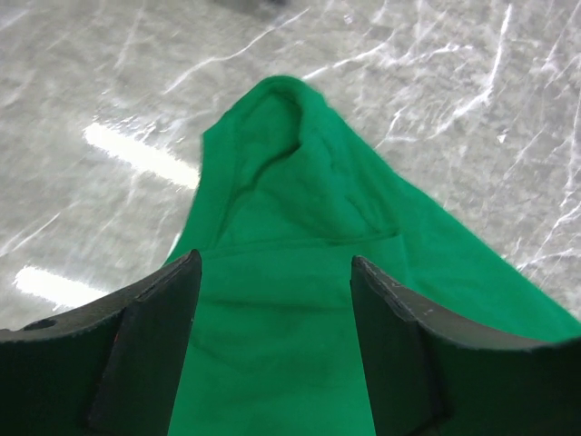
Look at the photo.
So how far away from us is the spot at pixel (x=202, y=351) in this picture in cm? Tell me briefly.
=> Maybe 23.5 cm.
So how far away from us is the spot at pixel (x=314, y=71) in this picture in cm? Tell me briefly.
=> Maybe 27.6 cm.
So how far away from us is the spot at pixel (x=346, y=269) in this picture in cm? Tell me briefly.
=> Maybe 27.1 cm.
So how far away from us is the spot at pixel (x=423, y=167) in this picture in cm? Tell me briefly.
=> Maybe 30.2 cm.
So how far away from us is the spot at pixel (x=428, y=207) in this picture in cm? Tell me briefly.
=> Maybe 28.9 cm.
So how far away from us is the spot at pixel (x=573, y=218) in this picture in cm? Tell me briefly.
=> Maybe 35.0 cm.
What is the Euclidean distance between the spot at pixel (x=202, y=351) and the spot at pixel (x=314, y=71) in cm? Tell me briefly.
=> 22.2 cm or so.
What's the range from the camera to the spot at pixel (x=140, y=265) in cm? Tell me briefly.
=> 23.9 cm, roughly.
